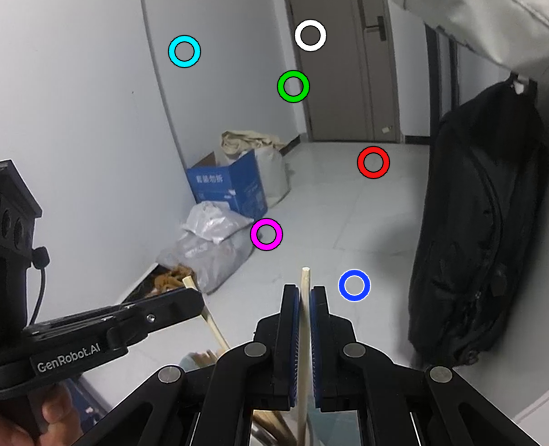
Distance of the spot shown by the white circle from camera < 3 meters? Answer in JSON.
{"estimate": true}
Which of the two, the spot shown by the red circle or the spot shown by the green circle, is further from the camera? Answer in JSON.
{"estimate": "spot shown by the green circle"}
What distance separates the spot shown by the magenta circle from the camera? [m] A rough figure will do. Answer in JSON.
{"estimate_m": 1.4}
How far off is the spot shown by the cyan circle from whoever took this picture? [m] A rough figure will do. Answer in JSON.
{"estimate_m": 1.2}
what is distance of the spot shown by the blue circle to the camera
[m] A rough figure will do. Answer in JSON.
{"estimate_m": 1.0}
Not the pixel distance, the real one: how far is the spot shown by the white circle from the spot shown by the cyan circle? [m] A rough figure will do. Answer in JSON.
{"estimate_m": 1.3}
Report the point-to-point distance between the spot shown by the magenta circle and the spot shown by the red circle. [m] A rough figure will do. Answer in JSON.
{"estimate_m": 1.0}
